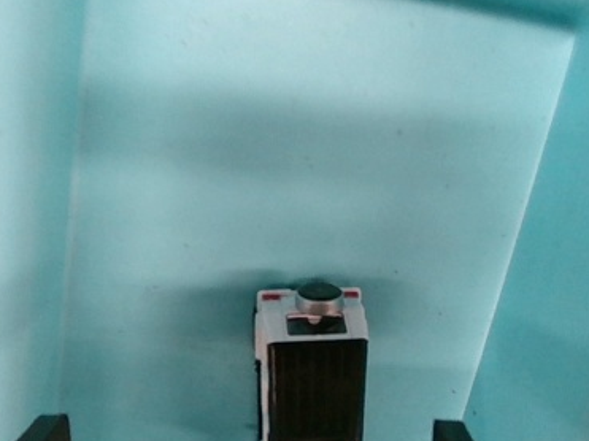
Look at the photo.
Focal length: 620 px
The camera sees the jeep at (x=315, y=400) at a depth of 271 mm.
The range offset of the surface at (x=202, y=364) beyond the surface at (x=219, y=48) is 49 mm.
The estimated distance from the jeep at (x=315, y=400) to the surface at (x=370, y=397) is 74 mm.
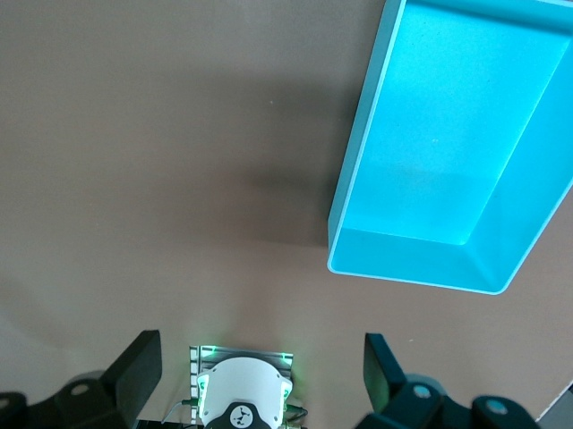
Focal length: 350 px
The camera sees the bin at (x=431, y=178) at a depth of 482 mm.
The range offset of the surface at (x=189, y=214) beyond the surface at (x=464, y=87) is 90 mm.
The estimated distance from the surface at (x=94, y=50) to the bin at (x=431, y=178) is 456 mm.
